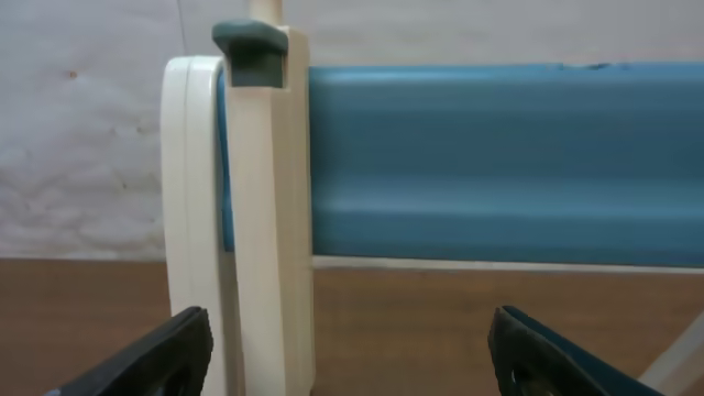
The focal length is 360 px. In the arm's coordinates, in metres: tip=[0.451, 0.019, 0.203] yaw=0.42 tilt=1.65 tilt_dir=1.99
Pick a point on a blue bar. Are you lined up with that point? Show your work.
Blue bar: pixel (495, 165)
Going straight down, the gripper lands: below the picture
Error right in the picture ≈ 0.053 m
Error up in the picture ≈ 0.047 m
Picture right, in the arm's axes = (cos(yaw), sin(yaw)) = (cos(0.42), sin(0.42)) = (0.913, 0.408)
Picture up, in the arm's axes = (-sin(yaw), cos(yaw)) = (-0.408, 0.913)
Move = error right × picture right + error up × picture up = 0.053 × (0.913, 0.408) + 0.047 × (-0.408, 0.913) = (0.029, 0.065) m
Target = tip + move = (0.451, 0.019) + (0.029, 0.065) = (0.480, 0.084) m
Length of the move = √(0.029² + 0.065²) = 0.071 m
Lined up (within 0.02 m)? 0.071 ≥ 0.02, so no
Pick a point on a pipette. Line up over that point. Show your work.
Pipette: pixel (265, 221)
Going straight down, the gripper lands: below the picture
Error right in the picture ≈ -0.029 m
Error up in the picture ≈ 0.031 m
Picture right, in the arm's axes = (cos(yaw), sin(yaw)) = (cos(0.42), sin(0.42)) = (0.913, 0.408)
Picture up, in the arm's axes = (-sin(yaw), cos(yaw)) = (-0.408, 0.913)
Move = error right × picture right + error up × picture up = -0.029 × (0.913, 0.408) + 0.031 × (-0.408, 0.913) = (-0.039, 0.016) m
Target = tip + move = (0.451, 0.019) + (-0.039, 0.016) = (0.412, 0.035) m
Length of the move = √((-0.039)² + 0.016²) = 0.042 m
Lined up to begin with (within 0.02 m)? 0.042 ≥ 0.02, so no
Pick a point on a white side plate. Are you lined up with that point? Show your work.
White side plate: pixel (188, 221)
Going straight down, the gripper lands: below the picture
Error right in the picture ≈ -0.065 m
Error up in the picture ≈ 0.046 m
Picture right, in the arm's axes = (cos(yaw), sin(yaw)) = (cos(0.42), sin(0.42)) = (0.913, 0.408)
Picture up, in the arm's axes = (-sin(yaw), cos(yaw)) = (-0.408, 0.913)
Move = error right × picture right + error up × picture up = -0.065 × (0.913, 0.408) + 0.046 × (-0.408, 0.913) = (-0.078, 0.015) m
Target = tip + move = (0.451, 0.019) + (-0.078, 0.015) = (0.373, 0.034) m
Length of the move = √((-0.078)² + 0.015²) = 0.079 m
Lined up (within 0.02 m)? 0.079 ≥ 0.02, so no
